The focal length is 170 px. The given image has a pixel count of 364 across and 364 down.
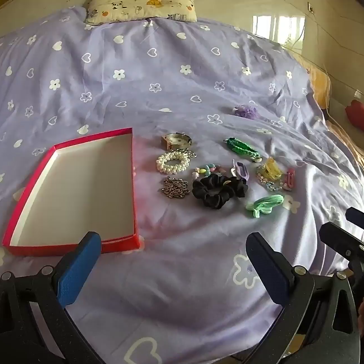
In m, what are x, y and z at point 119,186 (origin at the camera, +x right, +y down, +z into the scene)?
(-0.098, 0.007, 0.261)

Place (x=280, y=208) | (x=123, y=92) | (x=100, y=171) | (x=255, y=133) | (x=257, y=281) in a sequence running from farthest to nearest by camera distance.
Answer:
(x=123, y=92) → (x=255, y=133) → (x=100, y=171) → (x=280, y=208) → (x=257, y=281)

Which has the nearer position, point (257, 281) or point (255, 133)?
point (257, 281)

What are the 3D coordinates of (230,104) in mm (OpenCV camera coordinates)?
(171, -268, 540)

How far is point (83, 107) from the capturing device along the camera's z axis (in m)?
0.458

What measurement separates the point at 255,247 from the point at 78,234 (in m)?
0.207

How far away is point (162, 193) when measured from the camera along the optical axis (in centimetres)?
25.7

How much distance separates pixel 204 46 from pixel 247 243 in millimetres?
685

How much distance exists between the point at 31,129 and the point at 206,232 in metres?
0.603

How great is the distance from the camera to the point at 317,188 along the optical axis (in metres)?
0.273

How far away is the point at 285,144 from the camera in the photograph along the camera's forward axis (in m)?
0.379

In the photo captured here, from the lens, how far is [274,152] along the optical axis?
36.2 centimetres

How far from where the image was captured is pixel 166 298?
0.412 feet

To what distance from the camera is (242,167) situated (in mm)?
298

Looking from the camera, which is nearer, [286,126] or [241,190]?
[241,190]

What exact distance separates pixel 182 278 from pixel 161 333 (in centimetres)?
6.0

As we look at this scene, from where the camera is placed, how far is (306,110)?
604 mm
